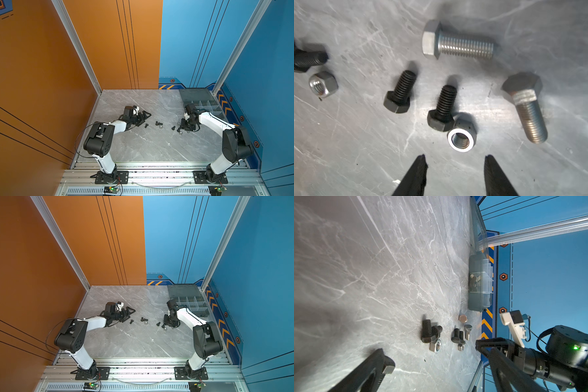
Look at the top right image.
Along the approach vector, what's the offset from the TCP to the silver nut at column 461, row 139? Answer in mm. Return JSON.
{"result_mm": 40}
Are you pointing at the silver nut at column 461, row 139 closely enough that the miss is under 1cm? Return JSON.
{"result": false}
